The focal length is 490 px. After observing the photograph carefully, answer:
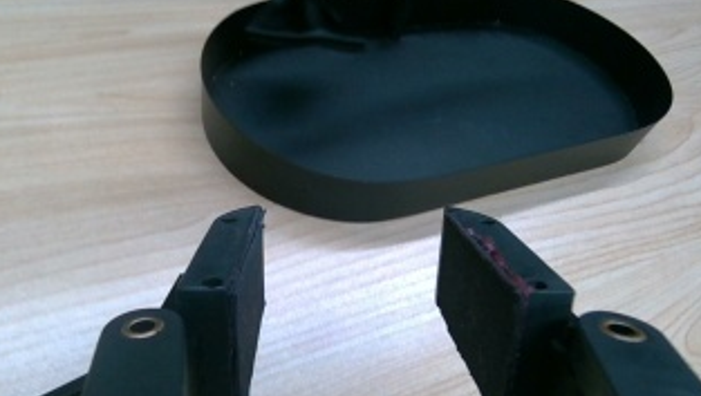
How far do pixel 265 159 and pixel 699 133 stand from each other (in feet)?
1.01

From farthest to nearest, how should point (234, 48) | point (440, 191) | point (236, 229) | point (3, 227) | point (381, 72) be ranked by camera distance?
point (381, 72) > point (234, 48) > point (440, 191) > point (3, 227) > point (236, 229)

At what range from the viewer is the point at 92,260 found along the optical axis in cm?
18.9

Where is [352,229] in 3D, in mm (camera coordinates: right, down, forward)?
(0, 15, 231)

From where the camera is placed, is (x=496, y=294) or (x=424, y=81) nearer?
(x=496, y=294)

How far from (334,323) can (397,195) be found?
0.212ft

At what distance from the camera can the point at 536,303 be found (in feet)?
0.24

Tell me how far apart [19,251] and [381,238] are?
0.16m

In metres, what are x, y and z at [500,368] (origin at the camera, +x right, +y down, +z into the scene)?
(0.024, 0.027, 0.079)

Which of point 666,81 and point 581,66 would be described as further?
point 581,66

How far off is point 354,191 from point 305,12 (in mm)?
106

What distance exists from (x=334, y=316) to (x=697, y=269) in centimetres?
19.7

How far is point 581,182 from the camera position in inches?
11.47

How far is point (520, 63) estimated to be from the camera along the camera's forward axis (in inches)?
14.14

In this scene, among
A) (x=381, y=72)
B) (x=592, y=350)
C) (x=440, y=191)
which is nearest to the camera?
(x=592, y=350)

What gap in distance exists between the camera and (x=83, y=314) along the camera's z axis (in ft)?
0.57

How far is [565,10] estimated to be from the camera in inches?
14.61

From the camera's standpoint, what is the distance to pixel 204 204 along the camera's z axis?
220 mm

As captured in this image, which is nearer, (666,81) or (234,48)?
(234,48)

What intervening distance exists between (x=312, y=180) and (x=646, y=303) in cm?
17.1

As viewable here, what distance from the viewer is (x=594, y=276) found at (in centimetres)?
24.6

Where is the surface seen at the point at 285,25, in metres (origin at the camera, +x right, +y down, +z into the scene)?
(-0.035, -0.092, 0.261)

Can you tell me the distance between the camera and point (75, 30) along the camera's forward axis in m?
0.28
